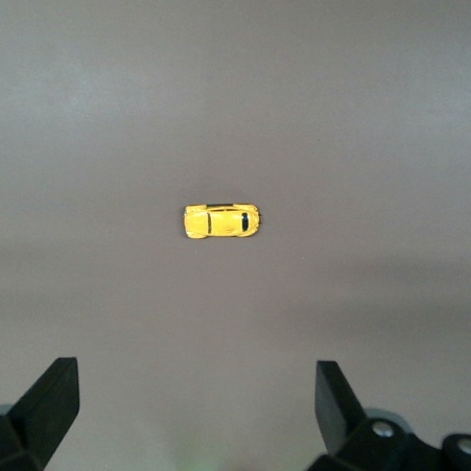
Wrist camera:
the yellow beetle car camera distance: 55.9 cm
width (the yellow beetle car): 4.6 cm
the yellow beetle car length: 10.6 cm
